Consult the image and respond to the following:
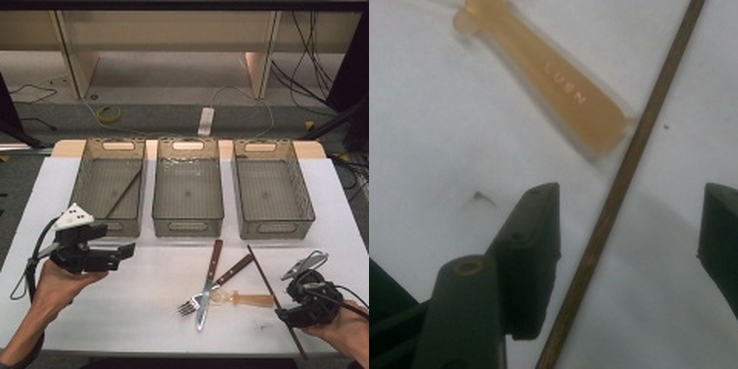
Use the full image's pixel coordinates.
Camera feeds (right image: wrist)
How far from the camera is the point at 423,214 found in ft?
0.451

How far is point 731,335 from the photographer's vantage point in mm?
119

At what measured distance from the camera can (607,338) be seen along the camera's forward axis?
0.125m

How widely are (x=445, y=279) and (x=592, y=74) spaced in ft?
0.319

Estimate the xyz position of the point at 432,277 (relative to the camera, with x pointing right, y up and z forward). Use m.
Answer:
(-0.045, -0.036, 0.135)

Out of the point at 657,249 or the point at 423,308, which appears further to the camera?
the point at 657,249

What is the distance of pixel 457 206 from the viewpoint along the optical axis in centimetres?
13.6

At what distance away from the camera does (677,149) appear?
0.126m

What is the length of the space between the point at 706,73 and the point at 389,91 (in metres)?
0.127

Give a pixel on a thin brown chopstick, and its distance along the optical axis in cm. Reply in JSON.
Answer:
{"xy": [614, 191], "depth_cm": 12.9}

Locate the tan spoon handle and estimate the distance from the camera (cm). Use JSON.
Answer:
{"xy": [543, 76], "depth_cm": 12.0}

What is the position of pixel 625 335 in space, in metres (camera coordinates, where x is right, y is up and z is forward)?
(0.027, -0.058, 0.125)

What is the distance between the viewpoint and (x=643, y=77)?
5.12 inches

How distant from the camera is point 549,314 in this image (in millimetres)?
129

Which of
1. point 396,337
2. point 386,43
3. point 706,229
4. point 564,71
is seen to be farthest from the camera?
point 386,43

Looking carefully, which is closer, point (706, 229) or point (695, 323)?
point (706, 229)

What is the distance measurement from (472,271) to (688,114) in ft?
0.330

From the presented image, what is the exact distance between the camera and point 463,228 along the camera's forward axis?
0.135m
